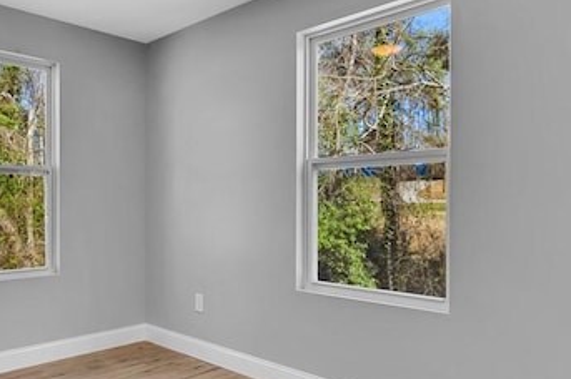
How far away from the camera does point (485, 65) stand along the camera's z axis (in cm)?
255

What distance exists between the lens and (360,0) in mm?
2995

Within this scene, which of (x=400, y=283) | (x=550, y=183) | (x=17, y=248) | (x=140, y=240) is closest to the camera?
(x=550, y=183)

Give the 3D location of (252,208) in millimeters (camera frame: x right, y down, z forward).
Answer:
(-239, 134, 3537)

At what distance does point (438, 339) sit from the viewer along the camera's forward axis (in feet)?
8.63

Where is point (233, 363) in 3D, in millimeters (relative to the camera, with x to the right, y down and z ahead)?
(-368, 1213, 3556)

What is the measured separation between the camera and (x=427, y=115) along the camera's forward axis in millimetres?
2810

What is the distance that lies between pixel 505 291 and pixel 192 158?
2375mm

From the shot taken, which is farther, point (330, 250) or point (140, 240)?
point (140, 240)

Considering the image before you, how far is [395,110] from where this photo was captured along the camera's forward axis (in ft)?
9.61

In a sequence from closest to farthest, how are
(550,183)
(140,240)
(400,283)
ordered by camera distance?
(550,183), (400,283), (140,240)

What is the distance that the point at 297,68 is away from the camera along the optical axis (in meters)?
3.30

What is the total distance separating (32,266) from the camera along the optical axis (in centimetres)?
359

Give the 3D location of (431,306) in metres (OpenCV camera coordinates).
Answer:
(0.72, 0.59, 2.68)

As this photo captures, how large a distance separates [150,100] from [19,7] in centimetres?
121

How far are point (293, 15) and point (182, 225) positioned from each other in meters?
1.76

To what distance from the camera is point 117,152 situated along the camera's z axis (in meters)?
4.13

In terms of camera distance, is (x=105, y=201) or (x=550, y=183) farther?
(x=105, y=201)

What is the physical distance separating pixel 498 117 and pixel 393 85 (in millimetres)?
634

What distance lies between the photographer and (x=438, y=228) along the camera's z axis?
2733 mm

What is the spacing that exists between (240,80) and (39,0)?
1.45m

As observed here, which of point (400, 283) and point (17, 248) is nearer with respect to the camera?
point (400, 283)

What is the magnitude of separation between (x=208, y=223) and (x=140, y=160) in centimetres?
97
